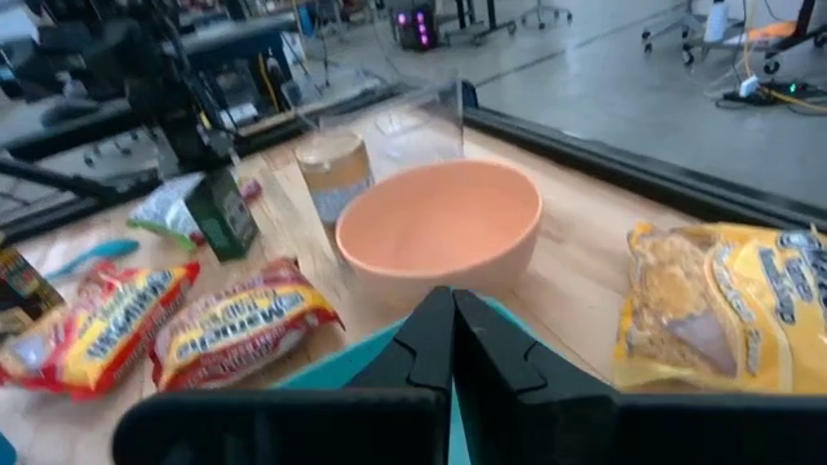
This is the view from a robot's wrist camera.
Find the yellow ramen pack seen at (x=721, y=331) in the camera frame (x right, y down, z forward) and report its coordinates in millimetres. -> (162, 51, 219)
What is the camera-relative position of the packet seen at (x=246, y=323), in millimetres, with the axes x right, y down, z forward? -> (-111, 59, 275)
